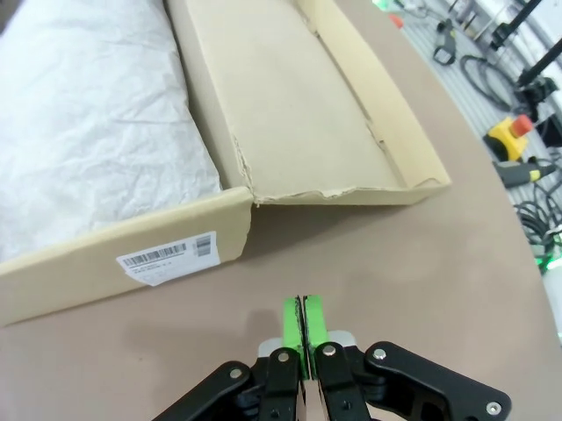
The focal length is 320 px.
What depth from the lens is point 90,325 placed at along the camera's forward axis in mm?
195

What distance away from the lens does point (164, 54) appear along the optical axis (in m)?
0.207

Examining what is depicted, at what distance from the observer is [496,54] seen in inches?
28.08

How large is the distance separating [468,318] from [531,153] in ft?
1.826

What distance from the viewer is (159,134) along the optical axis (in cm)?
16.5

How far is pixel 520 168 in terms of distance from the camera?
49.8 cm

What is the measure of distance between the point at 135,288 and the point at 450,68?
0.756m

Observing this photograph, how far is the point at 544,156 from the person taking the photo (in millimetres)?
593

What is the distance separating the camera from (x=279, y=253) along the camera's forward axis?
0.249 metres

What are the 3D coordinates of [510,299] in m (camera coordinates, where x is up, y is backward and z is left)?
(-0.081, -0.294, -0.254)

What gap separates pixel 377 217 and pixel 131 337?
22.9cm

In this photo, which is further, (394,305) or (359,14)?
(359,14)

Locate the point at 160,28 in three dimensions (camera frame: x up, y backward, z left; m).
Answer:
(0.173, -0.221, 0.110)

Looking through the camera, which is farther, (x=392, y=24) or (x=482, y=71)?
(x=482, y=71)

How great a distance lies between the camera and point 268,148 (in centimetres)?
25.4

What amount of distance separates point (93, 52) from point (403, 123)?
284 millimetres

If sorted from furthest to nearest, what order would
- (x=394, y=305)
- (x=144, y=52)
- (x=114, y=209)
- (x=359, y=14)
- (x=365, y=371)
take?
(x=359, y=14) → (x=394, y=305) → (x=144, y=52) → (x=114, y=209) → (x=365, y=371)

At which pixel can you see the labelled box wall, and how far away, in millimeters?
(115, 254), 128 millimeters
